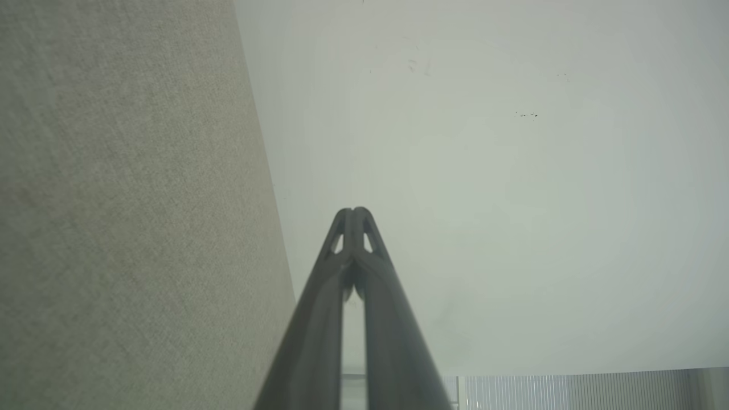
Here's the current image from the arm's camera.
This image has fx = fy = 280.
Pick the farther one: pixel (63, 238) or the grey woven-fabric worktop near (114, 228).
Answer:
the grey woven-fabric worktop near (114, 228)
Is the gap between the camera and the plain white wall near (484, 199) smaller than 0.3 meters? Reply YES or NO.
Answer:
NO
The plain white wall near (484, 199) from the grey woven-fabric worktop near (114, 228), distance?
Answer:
approx. 0.655 meters
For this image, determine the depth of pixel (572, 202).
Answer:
approx. 0.640 meters
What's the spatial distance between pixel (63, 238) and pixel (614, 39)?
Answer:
approx. 0.753 meters
